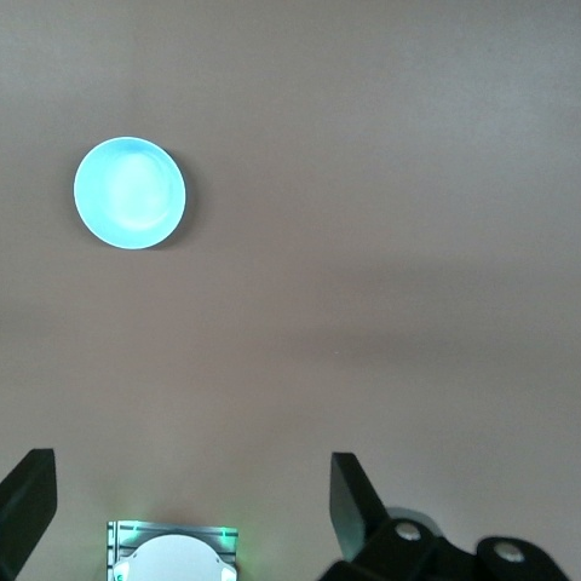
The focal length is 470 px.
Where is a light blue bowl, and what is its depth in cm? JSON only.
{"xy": [130, 187], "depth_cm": 54.4}
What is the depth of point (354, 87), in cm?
51.6
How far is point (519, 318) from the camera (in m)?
0.604
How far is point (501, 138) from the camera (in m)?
0.534
